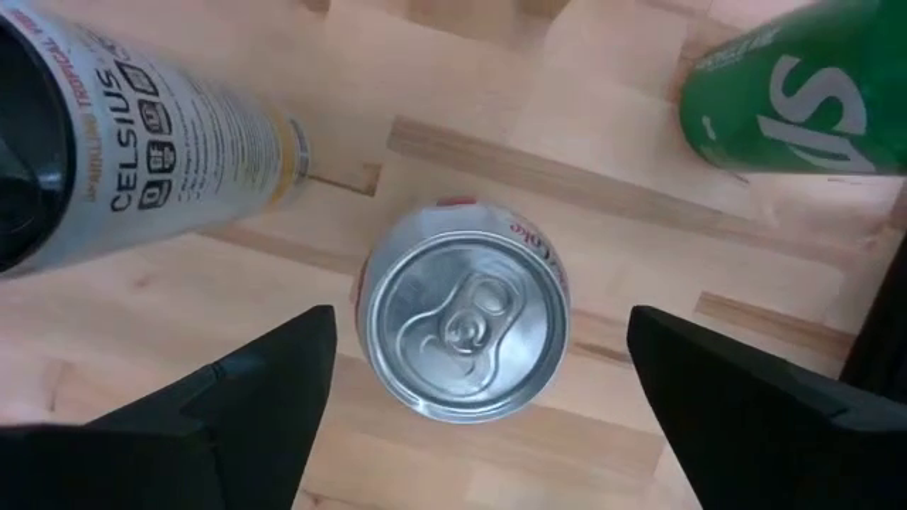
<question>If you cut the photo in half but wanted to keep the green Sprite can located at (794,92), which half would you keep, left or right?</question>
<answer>right</answer>
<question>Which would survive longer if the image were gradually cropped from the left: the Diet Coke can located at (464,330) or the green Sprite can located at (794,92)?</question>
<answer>the green Sprite can</answer>
